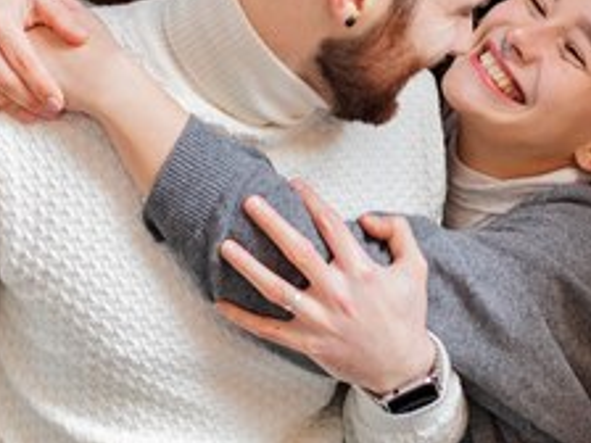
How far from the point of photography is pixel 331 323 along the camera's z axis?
4.26 feet

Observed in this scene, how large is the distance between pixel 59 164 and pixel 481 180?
0.54 metres

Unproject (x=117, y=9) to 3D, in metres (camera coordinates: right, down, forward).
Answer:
(-0.16, -0.19, 1.47)

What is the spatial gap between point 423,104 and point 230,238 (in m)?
0.39

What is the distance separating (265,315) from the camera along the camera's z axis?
131 centimetres

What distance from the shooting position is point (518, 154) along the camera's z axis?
1690 millimetres

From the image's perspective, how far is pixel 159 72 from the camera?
1.41 metres

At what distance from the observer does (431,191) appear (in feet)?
5.27

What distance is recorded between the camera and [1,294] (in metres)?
1.38

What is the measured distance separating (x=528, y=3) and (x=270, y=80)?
45cm

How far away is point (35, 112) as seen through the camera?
4.25ft

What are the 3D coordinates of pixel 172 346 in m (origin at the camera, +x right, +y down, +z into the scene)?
(-0.10, 0.10, 1.36)

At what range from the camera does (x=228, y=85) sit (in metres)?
1.40

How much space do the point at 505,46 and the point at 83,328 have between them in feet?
1.89

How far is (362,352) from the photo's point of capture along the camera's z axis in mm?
1319

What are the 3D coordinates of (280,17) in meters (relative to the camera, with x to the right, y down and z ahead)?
(-0.01, -0.17, 1.35)

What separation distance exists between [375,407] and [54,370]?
27 centimetres

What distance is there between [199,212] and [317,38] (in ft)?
0.61
